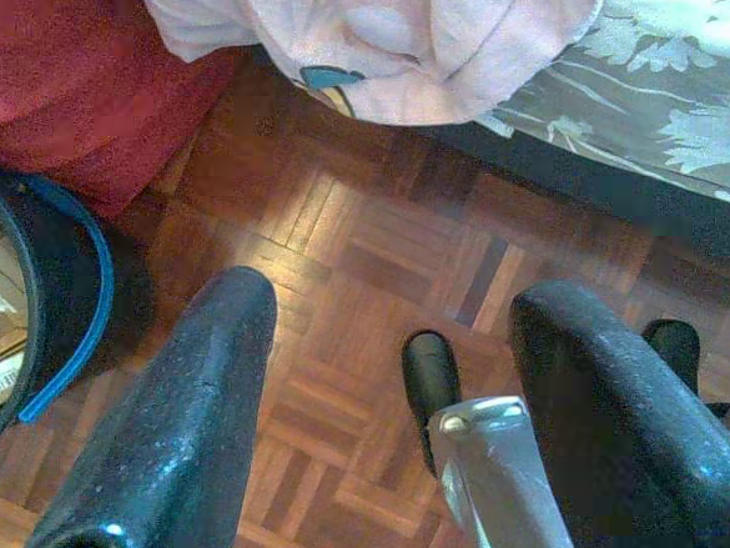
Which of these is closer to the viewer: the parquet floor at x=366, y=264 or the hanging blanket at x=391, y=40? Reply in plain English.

Between the parquet floor at x=366, y=264 and the hanging blanket at x=391, y=40, the lens is nearest to the hanging blanket.

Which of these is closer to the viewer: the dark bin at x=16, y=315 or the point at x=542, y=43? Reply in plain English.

Between the dark bin at x=16, y=315 and the point at x=542, y=43, the lens is nearest to the point at x=542, y=43.

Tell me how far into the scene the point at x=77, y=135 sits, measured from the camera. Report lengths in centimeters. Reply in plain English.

Relative to the camera, the point at x=77, y=135 sits at a depth of 49.5 cm.

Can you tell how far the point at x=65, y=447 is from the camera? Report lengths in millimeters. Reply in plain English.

From where the picture was taken, the point at x=65, y=447 is about 705 mm away.

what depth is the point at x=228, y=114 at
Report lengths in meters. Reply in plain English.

Measured from the camera, the point at x=228, y=114 is 0.676 m away.

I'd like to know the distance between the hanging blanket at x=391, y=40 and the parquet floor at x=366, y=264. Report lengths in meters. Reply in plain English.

In the real scene, the hanging blanket at x=391, y=40 and the parquet floor at x=366, y=264 are separated by 0.372 m, point to point.

